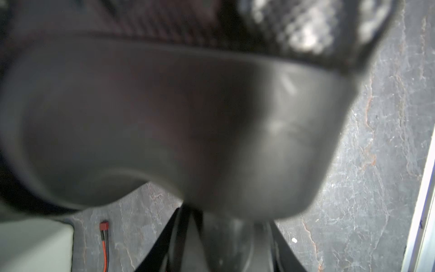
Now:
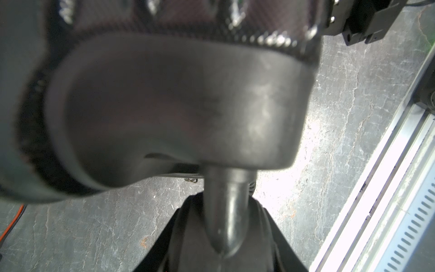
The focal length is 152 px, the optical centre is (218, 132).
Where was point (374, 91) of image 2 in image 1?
out of view
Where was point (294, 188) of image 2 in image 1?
[364, 130]
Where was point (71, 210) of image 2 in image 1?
[148, 245]
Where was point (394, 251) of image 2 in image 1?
out of view
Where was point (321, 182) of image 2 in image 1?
[395, 109]
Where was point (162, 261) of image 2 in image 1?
on the gripper
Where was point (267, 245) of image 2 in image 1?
on the gripper
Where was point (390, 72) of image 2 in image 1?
out of view
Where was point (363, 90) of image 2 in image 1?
out of view
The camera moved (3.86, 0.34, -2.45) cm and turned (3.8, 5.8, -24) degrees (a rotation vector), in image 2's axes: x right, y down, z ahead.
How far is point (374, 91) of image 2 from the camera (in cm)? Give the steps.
In image 1: out of view, so can't triangulate
Depth by eye ≈ 26.3 cm
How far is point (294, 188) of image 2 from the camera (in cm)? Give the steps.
In image 1: (364, 130)
Lens distortion: small
Without the rotation = (364, 130) rotated by (-3.8, -5.8, 24) degrees = (326, 192)
Parallax in x = 326 - 294 = 32 px
Pixels from centre = 326 - 218 = 108 px
Depth = (focal length · move right - pixels from centre · move ahead) / parallax = (152 · 3.86 - 108 · (-2.45)) / 32 = (586.72 - (-264.6)) / 32 = 851.32 / 32 = 26.6 cm
